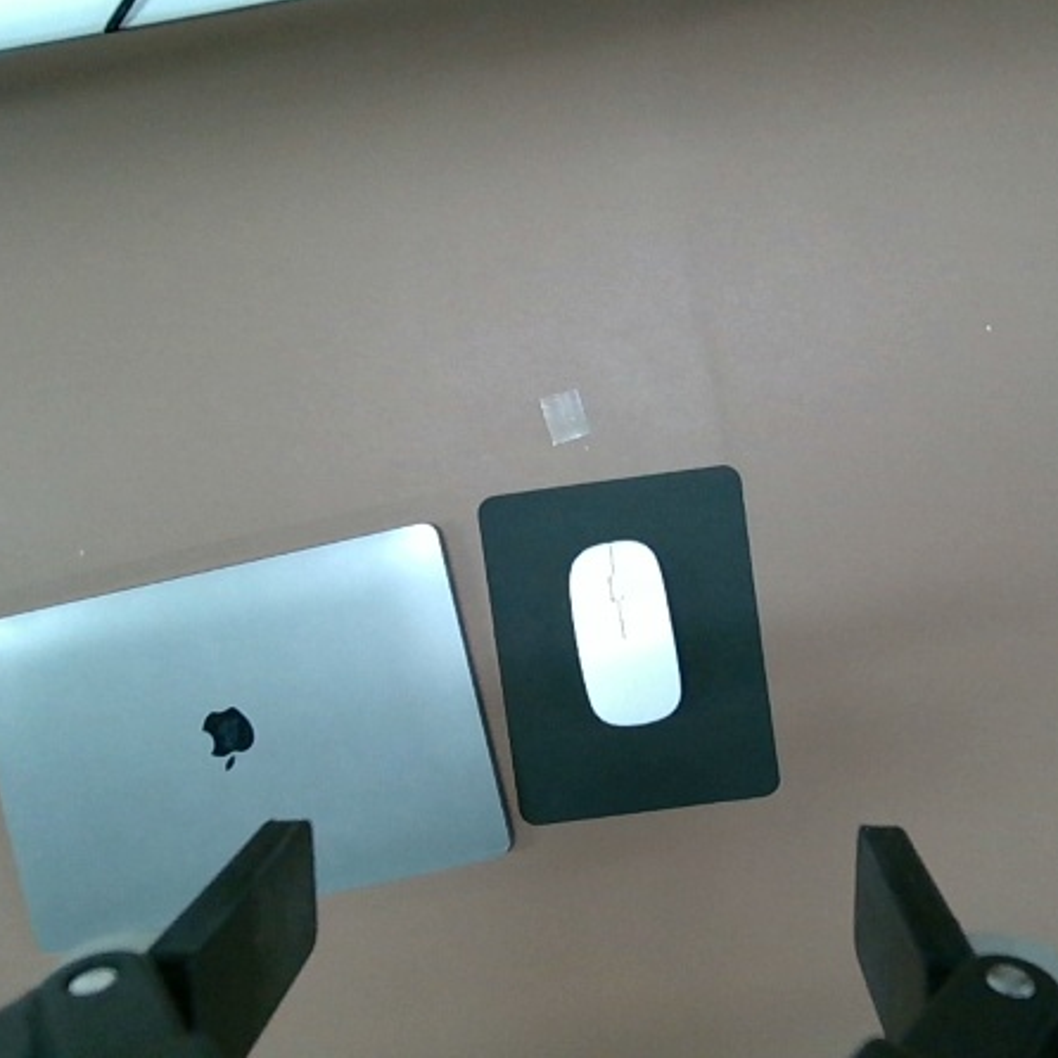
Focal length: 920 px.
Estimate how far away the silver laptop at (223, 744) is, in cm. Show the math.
True span ≈ 30.3 cm
Edge pixels: (0, 798), (473, 684)
Span in pixels = sqrt((473 - 0)^2 + (798 - 684)^2) = 487 px
Distance from the camera = focal length * true span / span in pixels = 920 * 30.3 / 487 = 57.2 cm
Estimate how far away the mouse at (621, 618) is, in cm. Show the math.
True span ≈ 11.0 cm
Edge pixels: (609, 544), (639, 724)
Span in pixels = sqrt((639 - 609)^2 + (724 - 544)^2) = 182 px
Distance from the camera = focal length * true span / span in pixels = 920 * 11.0 / 182 = 55.6 cm
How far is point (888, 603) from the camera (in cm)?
56.9
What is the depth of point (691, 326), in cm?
56.5
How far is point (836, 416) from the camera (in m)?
0.57
